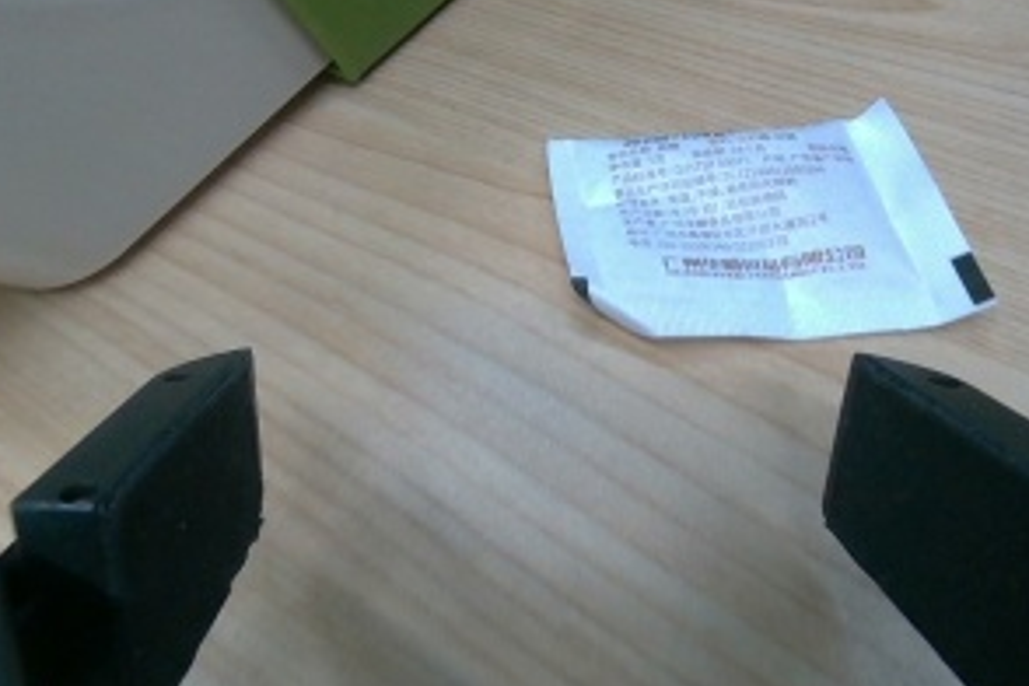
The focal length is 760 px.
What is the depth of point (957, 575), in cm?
7.3
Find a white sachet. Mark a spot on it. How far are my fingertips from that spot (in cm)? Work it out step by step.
Where the fingertips would meet: at (527, 422), depth ≈ 11.2 cm
White sachet: at (764, 229), depth ≈ 13.9 cm
Forward = object depth - fingertip depth = 13.9 - 11.2 = 2.7 cm
Right of the fingertips ≈ 4.6 cm
Down from the fingertips ≈ -3.3 cm
Straight-line distance = √(forward² + right² + down²) = √(2.7² + 4.6² + (-3.3)²) = 6.3 cm
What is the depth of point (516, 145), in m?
0.160
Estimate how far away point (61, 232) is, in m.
0.134
